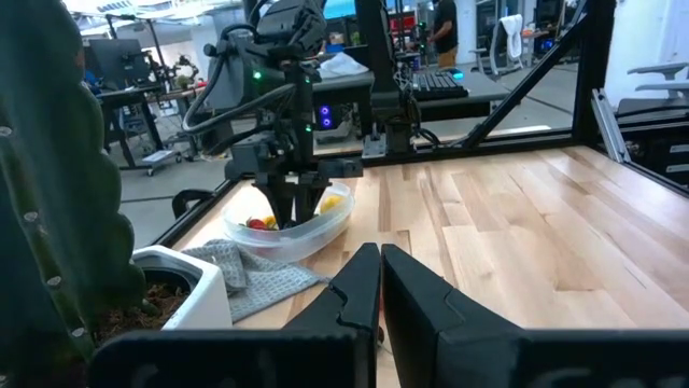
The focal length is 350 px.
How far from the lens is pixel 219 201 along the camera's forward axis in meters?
0.690

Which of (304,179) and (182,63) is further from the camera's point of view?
(182,63)

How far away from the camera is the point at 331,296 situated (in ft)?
0.230

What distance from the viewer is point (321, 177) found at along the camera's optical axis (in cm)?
44.2

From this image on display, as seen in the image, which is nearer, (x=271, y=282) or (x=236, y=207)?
(x=271, y=282)

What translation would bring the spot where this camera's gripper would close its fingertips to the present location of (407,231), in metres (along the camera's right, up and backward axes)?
(0.073, -0.025, -0.378)

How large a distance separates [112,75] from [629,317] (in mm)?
4267

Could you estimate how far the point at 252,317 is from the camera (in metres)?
0.339

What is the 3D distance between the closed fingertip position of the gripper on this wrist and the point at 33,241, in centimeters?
15.0

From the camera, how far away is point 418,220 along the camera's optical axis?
512 mm

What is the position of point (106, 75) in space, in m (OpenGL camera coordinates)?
(-2.366, 1.207, -3.375)

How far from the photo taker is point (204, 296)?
0.201 metres

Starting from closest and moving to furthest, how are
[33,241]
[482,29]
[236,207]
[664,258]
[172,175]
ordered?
1. [33,241]
2. [664,258]
3. [236,207]
4. [172,175]
5. [482,29]

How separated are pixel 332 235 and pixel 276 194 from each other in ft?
0.326

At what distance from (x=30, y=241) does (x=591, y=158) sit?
2.456 feet

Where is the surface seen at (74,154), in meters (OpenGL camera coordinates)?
(-0.130, 0.021, -0.164)

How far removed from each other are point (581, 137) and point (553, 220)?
0.364 m

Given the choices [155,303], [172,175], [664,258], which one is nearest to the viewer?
[155,303]

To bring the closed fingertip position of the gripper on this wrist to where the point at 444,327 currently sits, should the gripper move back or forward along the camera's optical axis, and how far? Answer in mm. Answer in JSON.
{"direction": "back", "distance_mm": 51}

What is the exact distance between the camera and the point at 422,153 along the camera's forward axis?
75.1 centimetres

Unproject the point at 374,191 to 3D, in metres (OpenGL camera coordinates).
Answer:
(0.047, 0.015, -0.624)

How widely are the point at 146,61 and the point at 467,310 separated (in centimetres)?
451.7

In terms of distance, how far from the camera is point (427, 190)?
0.598 meters

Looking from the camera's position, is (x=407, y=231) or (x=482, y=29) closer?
(x=407, y=231)

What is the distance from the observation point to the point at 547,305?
32.6cm

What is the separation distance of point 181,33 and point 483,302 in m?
4.384

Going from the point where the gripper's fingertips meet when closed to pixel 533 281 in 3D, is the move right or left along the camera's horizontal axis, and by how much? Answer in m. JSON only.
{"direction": "right", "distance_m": 0.182}
